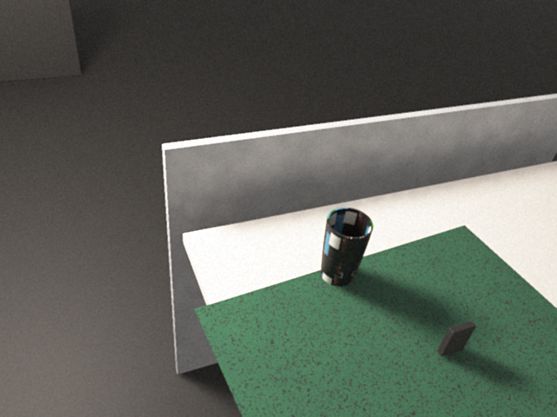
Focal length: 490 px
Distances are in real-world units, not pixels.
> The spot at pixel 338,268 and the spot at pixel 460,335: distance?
9.1 in.
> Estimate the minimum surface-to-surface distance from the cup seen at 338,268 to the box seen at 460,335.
7.4 in.
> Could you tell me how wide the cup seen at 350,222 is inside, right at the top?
3.0 in.
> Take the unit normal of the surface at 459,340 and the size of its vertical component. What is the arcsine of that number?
0 deg.
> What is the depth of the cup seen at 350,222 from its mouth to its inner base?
5.1 in.
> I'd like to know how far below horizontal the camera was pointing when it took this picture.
39 deg.
